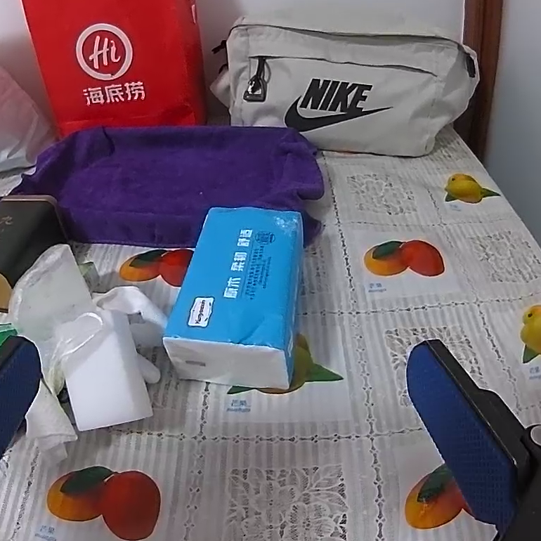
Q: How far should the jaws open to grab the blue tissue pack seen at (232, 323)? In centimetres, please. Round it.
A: 9 cm.
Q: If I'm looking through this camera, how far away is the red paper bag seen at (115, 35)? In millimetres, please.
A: 542 mm.
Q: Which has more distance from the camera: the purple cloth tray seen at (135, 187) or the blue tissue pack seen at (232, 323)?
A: The purple cloth tray.
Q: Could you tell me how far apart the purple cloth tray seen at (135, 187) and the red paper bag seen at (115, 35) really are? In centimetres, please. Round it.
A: 21 cm.
